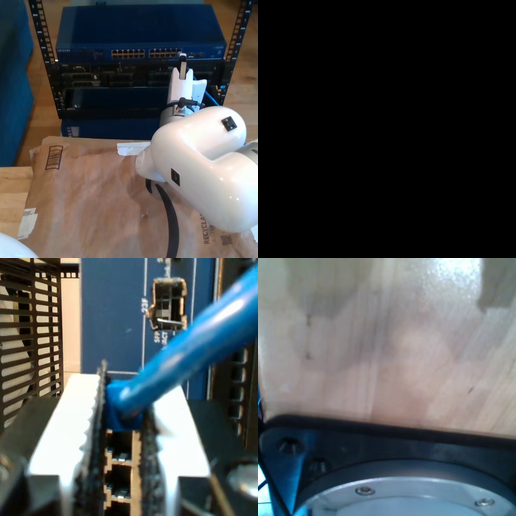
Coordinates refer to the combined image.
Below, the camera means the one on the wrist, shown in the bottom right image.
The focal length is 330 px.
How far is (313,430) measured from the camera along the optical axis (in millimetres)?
137

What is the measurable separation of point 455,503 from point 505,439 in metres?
0.036

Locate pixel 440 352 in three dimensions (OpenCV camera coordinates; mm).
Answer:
(18, -12, 115)

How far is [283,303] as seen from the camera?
10.3cm

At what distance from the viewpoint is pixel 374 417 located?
13.9 centimetres

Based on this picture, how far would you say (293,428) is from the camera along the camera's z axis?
0.136 meters

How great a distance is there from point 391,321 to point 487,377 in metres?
0.042

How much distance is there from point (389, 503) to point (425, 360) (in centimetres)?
6.5

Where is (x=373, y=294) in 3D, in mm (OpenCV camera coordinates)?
(-4, -28, 101)

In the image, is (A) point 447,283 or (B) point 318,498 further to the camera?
(B) point 318,498

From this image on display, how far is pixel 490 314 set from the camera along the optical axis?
10.5 centimetres

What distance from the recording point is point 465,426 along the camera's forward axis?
0.142 m

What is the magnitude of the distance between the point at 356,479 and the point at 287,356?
58mm

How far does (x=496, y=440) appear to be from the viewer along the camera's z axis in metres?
0.146

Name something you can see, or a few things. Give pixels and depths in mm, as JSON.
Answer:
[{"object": "wooden tabletop", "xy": [385, 339], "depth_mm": 112}]

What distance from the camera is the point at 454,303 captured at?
10.2cm

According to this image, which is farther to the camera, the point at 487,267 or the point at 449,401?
the point at 449,401

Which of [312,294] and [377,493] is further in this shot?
[377,493]
